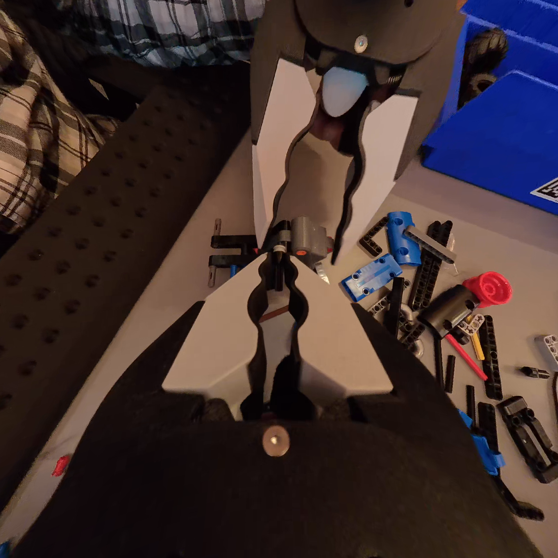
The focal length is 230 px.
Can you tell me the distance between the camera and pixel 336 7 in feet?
0.348

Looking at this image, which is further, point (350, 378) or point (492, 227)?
point (492, 227)

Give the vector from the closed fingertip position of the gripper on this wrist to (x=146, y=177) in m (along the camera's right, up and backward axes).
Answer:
(-0.116, 0.073, -0.052)

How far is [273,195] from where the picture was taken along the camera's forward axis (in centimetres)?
14.4

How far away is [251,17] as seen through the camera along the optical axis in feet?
0.596

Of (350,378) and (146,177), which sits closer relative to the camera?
(350,378)

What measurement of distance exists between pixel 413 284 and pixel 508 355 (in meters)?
0.103

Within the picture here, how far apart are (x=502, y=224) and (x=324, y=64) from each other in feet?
0.883

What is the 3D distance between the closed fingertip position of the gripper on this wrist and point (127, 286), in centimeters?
12.2

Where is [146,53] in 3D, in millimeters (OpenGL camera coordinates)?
(-133, 226, -235)

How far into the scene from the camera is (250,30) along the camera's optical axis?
0.192 meters

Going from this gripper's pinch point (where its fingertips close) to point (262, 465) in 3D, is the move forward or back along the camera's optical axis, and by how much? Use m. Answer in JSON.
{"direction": "back", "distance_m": 0.107}

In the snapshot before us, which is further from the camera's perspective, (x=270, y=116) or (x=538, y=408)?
(x=538, y=408)

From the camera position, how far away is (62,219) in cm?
18.4

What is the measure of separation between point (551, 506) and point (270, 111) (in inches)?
13.53

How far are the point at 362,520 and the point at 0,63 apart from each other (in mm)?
313

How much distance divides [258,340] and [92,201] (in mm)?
204

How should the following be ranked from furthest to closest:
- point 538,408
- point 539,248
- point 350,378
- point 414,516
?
1. point 539,248
2. point 538,408
3. point 350,378
4. point 414,516

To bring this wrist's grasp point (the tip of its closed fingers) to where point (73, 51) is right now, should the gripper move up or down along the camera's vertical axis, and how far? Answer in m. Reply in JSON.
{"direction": "up", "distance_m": 0.311}

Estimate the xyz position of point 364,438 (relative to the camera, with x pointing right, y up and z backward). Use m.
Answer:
(0.018, -0.034, -0.050)

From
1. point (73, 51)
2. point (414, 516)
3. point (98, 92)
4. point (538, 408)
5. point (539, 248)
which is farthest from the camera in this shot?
point (98, 92)

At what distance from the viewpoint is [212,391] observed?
63 millimetres

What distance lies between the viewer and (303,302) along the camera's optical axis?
0.318 feet

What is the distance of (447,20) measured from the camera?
0.106 meters

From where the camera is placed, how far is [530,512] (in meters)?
0.169

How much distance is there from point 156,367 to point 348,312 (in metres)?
0.067

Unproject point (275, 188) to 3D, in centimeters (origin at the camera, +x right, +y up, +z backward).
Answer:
(-0.2, 5.5, -14.2)
